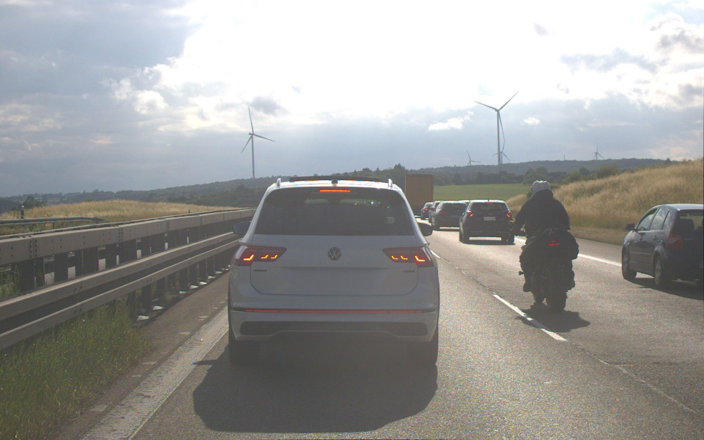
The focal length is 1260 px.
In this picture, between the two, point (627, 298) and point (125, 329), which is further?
point (627, 298)

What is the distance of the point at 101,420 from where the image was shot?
8.49 m

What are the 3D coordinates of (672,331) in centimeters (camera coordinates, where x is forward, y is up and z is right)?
(1444, -133, 371)

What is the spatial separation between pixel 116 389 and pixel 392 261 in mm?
2401

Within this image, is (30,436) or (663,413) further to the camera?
(663,413)

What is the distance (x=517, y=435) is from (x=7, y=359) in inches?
139

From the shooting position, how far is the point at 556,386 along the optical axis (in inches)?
396

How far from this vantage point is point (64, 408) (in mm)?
8389

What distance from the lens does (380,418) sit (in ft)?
28.2

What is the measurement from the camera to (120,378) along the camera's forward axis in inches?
399

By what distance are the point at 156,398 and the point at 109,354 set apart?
28.9 inches

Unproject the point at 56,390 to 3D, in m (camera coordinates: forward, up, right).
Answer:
(8.48, -1.17, -1.98)

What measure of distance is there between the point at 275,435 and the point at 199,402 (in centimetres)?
145

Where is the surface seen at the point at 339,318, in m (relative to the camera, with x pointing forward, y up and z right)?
(10.03, -0.81, -0.08)

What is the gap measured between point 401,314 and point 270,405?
131 cm

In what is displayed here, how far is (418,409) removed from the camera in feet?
29.7

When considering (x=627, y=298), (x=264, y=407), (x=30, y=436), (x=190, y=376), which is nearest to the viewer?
(x=30, y=436)

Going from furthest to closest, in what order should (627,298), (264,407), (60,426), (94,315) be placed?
(627,298)
(94,315)
(264,407)
(60,426)

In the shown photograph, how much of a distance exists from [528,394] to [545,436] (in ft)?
5.25

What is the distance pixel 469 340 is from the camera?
43.6ft

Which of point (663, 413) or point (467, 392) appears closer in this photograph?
point (663, 413)

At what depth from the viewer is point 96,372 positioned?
959 cm

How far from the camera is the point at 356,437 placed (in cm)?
790
